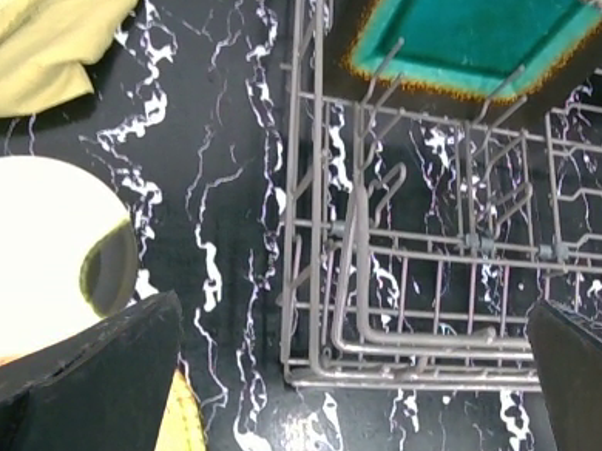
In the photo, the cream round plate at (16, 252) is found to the left of the gripper.
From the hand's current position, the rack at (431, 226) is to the right.
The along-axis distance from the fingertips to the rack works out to twenty-seven centimetres.
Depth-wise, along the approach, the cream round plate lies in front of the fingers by eighteen centimetres.
